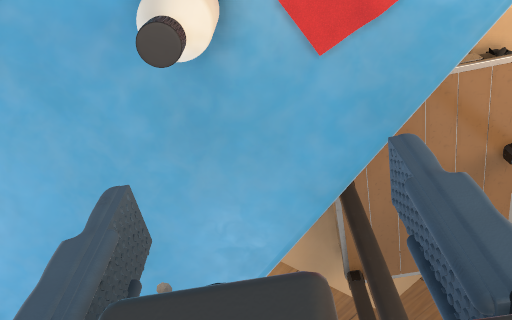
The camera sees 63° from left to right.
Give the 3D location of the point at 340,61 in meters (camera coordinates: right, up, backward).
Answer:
(0.107, 0.125, -0.529)

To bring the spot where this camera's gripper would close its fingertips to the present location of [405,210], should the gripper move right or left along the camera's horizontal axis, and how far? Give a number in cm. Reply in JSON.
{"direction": "right", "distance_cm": 4.8}

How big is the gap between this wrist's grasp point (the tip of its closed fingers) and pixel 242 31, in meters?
0.391

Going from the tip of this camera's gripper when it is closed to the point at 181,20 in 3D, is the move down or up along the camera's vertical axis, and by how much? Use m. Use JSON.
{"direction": "up", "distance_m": 0.135}

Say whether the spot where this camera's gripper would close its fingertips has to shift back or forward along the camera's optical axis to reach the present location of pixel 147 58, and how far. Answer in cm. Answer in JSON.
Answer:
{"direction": "forward", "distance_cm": 18.6}

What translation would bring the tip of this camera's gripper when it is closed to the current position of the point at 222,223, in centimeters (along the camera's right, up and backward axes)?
(-5.5, -8.7, -49.4)

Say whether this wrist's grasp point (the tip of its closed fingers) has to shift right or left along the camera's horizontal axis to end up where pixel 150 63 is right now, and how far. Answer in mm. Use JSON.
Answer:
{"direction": "left", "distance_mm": 90}

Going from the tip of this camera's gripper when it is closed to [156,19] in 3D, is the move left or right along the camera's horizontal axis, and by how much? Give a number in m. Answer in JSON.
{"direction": "left", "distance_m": 0.082}

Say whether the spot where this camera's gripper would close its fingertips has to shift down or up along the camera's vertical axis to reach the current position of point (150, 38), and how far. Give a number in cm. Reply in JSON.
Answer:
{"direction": "up", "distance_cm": 11.0}

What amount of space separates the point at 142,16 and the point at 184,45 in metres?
0.061

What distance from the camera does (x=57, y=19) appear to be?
0.500m

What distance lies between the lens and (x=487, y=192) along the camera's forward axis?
1329 millimetres

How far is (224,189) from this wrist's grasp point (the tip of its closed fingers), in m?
0.467

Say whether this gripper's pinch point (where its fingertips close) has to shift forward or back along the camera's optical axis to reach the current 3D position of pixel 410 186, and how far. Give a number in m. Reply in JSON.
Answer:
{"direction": "back", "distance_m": 0.037}

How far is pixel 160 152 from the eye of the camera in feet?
1.935

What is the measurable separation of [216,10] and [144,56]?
5.67 inches

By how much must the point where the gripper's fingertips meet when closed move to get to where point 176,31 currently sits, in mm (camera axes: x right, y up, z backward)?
(-66, 115, -176)

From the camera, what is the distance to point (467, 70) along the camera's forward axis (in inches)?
44.72

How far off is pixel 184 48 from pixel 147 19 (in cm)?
4.6

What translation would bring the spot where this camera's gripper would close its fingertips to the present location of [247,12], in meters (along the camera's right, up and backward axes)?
(-0.012, 0.189, -0.341)
